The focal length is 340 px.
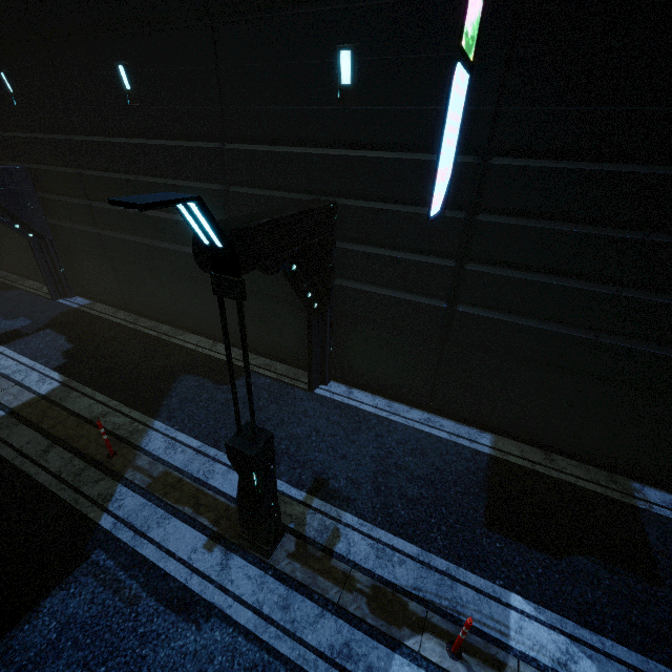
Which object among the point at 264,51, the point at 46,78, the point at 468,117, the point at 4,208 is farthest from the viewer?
the point at 4,208

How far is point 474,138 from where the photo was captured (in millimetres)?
5984

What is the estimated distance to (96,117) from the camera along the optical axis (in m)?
9.67

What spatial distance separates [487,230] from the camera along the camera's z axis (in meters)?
6.34

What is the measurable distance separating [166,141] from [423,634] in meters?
11.6

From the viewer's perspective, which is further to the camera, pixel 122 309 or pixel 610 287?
pixel 122 309

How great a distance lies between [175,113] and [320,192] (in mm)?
4418

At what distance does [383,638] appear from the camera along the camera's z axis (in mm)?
4777

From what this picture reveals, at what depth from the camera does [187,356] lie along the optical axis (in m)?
10.7

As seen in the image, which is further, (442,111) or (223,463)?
(223,463)

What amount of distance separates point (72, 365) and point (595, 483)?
1384 cm

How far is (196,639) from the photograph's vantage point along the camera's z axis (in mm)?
4672

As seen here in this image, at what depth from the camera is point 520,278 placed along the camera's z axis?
6449mm

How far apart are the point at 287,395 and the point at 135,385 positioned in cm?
422

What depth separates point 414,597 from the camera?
206 inches

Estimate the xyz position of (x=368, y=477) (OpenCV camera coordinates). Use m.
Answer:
(0.67, 2.97, 7.05)

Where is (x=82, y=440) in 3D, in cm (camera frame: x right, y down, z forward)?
(-573, 236, 759)

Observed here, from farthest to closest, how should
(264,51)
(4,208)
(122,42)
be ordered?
(4,208), (122,42), (264,51)

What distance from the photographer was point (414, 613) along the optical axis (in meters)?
5.01

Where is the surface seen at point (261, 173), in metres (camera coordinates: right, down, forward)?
(-1.74, -3.81, 7.89)

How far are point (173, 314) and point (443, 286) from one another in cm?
955

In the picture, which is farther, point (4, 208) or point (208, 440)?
point (4, 208)

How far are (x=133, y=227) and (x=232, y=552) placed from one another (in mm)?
9905
